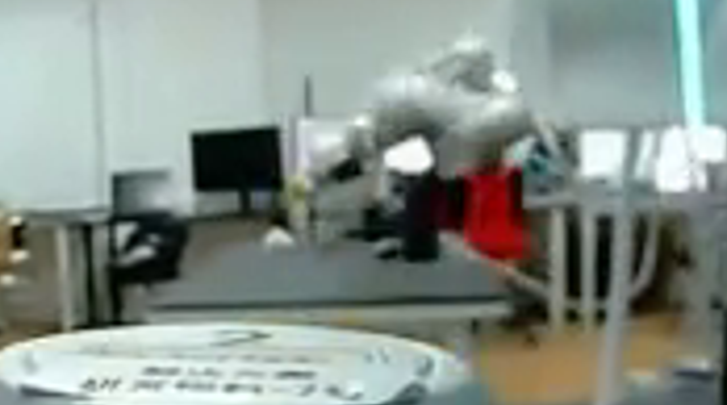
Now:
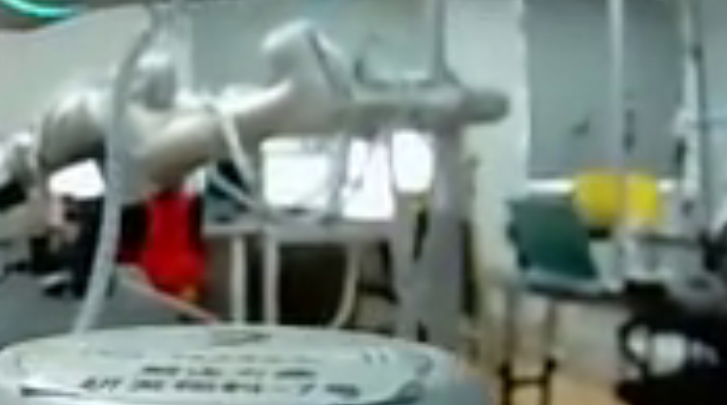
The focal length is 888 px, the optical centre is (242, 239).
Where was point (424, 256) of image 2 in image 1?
[718, 226]
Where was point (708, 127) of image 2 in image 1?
out of view
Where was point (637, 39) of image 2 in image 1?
out of view
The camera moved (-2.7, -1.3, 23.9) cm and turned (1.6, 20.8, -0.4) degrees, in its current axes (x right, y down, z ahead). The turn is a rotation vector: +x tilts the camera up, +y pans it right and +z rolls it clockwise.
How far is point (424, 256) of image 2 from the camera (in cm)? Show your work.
Match in image 1: (718, 226)
Lens distortion: too large to triangulate
Depth by eye ~ 213.2 cm
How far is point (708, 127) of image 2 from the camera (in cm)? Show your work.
Match in image 1: out of view, so can't triangulate
Depth by eye ~ 453.5 cm
